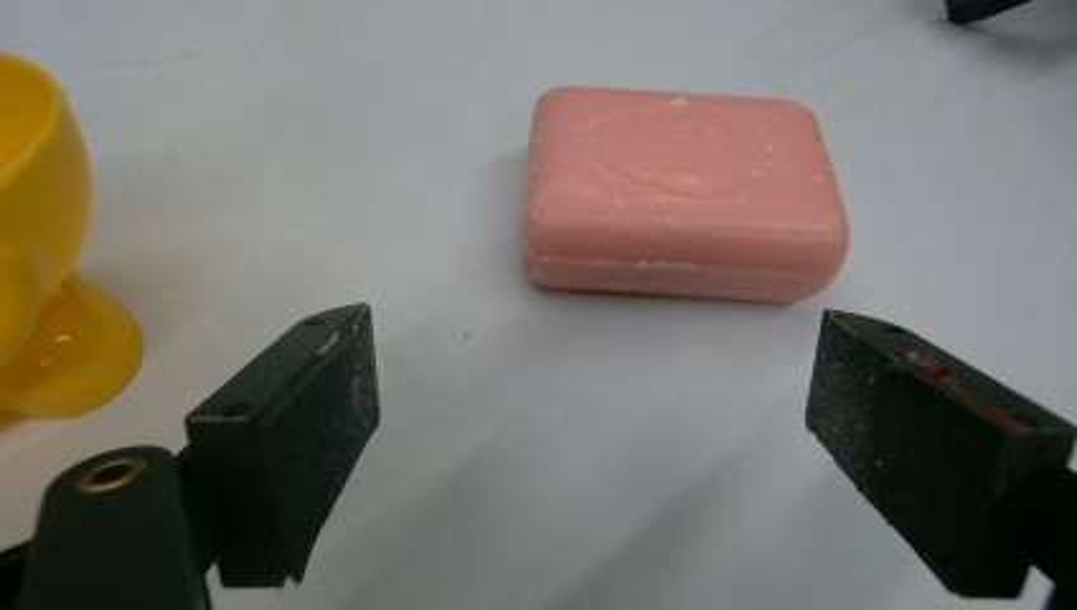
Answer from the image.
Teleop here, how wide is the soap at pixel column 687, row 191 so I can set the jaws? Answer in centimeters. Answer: Around 7 cm.
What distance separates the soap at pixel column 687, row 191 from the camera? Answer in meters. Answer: Around 0.13 m.
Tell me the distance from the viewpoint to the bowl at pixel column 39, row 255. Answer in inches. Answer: Around 4 in.
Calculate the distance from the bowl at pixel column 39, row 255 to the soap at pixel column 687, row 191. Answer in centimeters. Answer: Around 13 cm.
